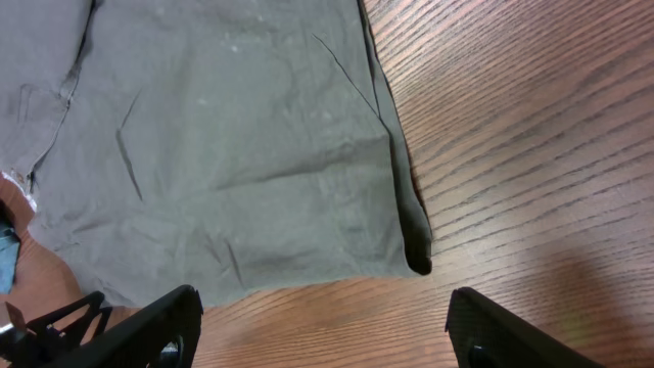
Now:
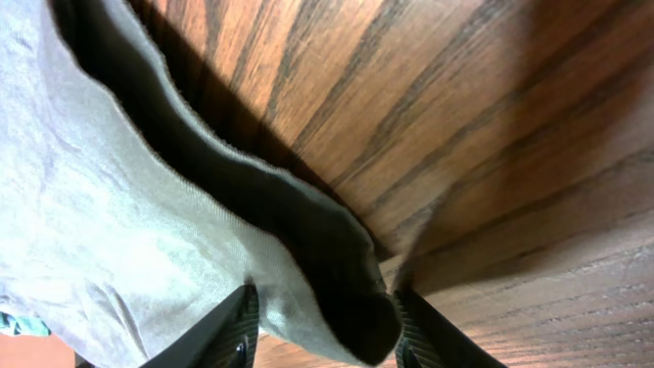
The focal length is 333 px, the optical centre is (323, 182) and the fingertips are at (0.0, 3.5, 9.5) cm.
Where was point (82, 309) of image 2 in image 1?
[174, 247]
